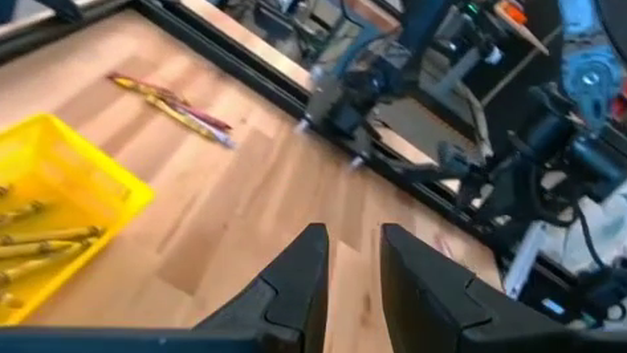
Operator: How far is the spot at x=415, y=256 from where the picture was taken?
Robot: Approximately 8.4 centimetres
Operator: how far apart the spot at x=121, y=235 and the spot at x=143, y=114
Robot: Approximately 17.4 centimetres
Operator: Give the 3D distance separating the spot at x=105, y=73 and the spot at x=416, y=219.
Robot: Approximately 49.3 centimetres
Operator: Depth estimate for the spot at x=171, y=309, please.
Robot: Approximately 36.1 centimetres
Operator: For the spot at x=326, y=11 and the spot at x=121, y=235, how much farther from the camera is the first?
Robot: Approximately 271.9 centimetres
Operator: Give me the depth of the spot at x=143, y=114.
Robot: Approximately 49.9 centimetres
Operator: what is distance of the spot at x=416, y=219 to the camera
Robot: Approximately 69.5 centimetres
